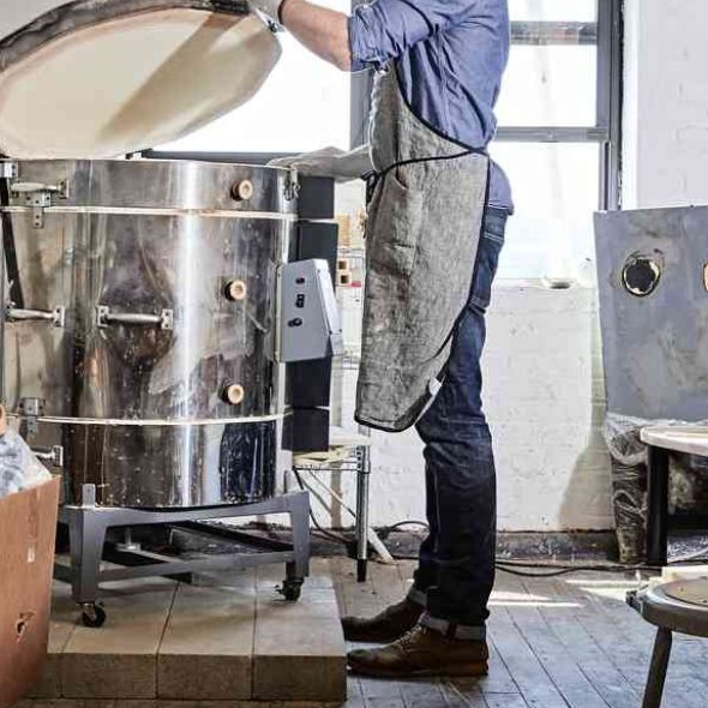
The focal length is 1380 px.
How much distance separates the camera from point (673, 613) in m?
1.58

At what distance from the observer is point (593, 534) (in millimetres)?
4188

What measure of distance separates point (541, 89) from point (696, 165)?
0.53m

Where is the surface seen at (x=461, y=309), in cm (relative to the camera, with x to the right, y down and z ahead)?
(22, -9, 285)

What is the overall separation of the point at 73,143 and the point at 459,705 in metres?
1.62

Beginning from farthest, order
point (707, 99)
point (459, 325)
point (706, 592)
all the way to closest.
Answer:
1. point (707, 99)
2. point (459, 325)
3. point (706, 592)

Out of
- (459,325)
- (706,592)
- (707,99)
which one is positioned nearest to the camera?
(706,592)

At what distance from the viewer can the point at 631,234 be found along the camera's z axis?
13.1 feet

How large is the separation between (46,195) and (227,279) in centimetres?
43

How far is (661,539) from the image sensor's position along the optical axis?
3.94 metres

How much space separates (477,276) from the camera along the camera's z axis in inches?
114

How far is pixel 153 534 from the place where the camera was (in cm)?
366

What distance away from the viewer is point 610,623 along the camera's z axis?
340 centimetres

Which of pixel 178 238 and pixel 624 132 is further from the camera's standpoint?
pixel 624 132

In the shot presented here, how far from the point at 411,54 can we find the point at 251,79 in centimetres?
57

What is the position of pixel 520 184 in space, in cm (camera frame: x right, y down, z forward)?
(52, -53, 432)

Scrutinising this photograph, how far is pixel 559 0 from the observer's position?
427 centimetres

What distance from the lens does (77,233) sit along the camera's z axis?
2.88 m

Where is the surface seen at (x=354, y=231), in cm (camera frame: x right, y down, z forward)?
(0, -37, 412)

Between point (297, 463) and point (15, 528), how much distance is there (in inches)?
53.3

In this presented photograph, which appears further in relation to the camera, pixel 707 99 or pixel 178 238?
pixel 707 99

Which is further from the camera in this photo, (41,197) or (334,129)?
(334,129)

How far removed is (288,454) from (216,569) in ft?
1.29
